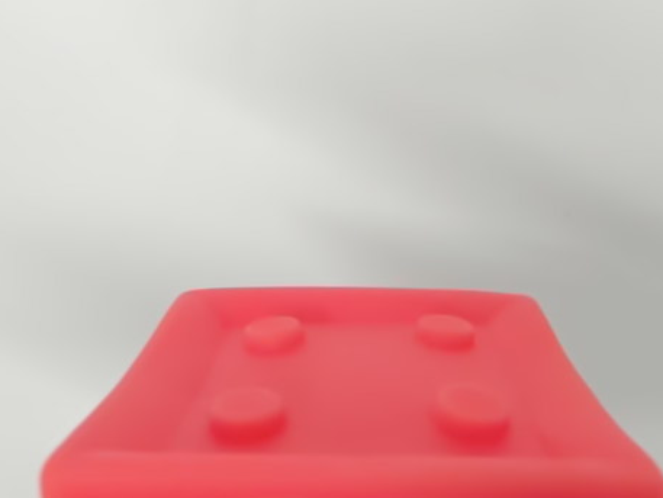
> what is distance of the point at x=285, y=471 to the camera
65 mm or so.
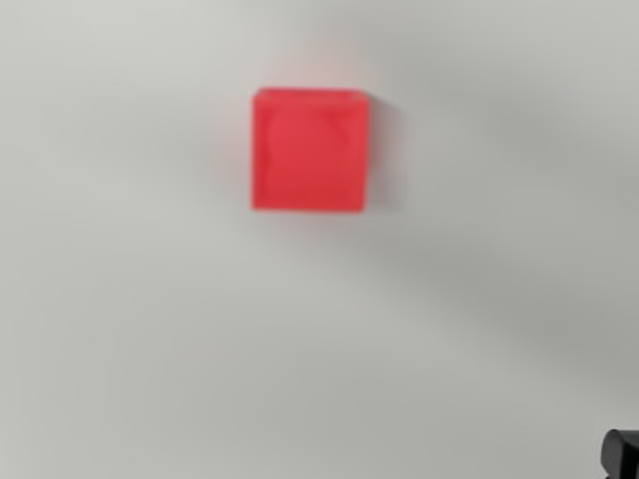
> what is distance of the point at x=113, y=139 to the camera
409 mm or so.
